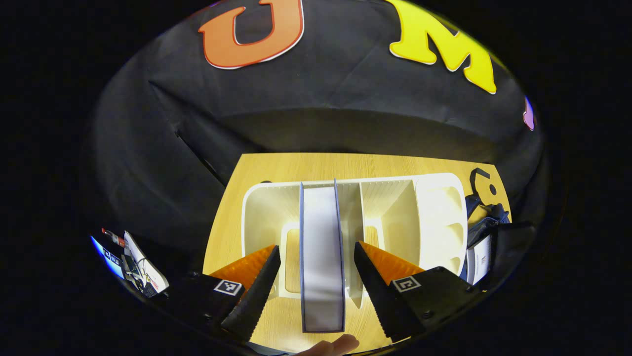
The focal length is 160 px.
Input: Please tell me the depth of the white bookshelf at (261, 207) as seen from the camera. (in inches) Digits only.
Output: 8.9
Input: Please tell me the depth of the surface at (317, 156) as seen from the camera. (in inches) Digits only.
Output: 18.6
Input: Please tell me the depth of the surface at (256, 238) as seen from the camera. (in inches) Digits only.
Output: 8.1
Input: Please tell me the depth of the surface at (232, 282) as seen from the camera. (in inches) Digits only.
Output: 2.5
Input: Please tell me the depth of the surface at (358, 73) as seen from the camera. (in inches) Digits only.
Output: 9.7
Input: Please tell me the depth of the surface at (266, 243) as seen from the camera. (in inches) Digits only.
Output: 9.2
